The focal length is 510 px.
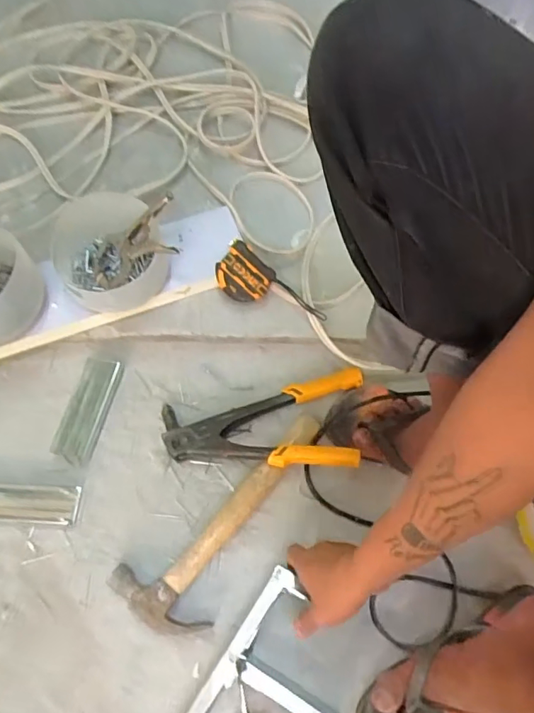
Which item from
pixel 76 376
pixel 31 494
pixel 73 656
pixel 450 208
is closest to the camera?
pixel 450 208

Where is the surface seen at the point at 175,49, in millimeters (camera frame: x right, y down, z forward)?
(-163, -544, 906)

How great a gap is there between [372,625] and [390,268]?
434 mm

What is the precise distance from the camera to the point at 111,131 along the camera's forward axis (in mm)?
829

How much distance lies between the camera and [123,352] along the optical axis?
2.367 feet

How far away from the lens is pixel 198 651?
577 millimetres

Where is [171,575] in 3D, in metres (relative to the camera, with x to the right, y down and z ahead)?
(-0.113, 0.258, 0.603)

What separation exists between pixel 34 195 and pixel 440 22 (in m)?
0.667

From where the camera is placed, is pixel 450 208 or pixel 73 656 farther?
pixel 73 656

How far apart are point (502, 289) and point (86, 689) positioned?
1.932 feet

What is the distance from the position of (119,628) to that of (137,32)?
0.927m

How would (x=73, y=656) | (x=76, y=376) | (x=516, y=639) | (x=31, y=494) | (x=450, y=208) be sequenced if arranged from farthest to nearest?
(x=76, y=376), (x=31, y=494), (x=73, y=656), (x=516, y=639), (x=450, y=208)

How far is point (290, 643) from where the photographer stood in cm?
58.1

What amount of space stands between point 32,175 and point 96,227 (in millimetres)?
187

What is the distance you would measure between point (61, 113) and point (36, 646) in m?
0.784

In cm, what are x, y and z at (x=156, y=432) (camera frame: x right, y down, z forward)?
(-14.9, 10.3, 68.9)

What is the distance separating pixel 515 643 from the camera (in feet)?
1.483

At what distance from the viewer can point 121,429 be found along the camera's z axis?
0.684 metres

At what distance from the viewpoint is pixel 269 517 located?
2.090 feet

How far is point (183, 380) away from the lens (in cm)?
71.3

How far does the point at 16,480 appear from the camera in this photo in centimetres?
65.7

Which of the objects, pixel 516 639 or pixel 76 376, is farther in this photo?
pixel 76 376
